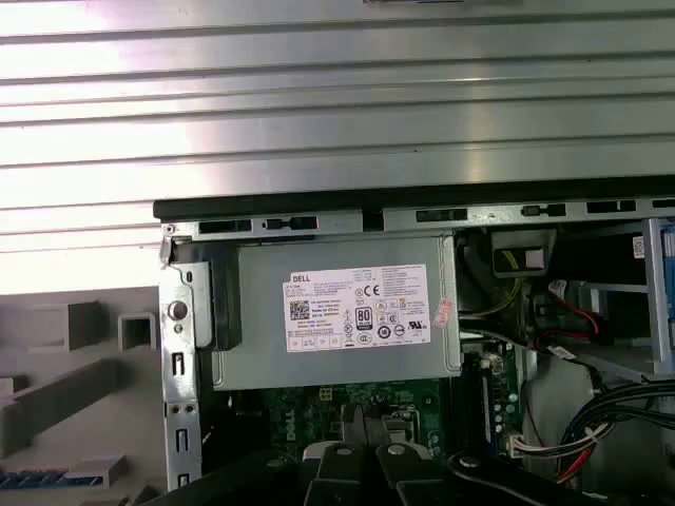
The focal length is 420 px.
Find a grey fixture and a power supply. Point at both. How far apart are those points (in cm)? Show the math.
Grey fixture: pixel (73, 389), depth ≈ 30.7 cm
Power supply: pixel (338, 310), depth ≈ 22.4 cm
Offset in the image plane ≈ 20.8 cm
Depth offset = 30.7 − 22.4 = 8.3 cm
Total distance = √(offset in the image plane² + depth offset²) = √(20.8² + 8.3²) = 22.4 cm
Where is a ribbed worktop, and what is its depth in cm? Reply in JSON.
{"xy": [316, 96], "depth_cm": 38.5}
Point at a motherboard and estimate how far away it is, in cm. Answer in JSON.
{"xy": [316, 405], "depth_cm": 36.2}
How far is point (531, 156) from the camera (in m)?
0.387
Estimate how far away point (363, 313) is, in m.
0.224
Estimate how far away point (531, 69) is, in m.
0.389
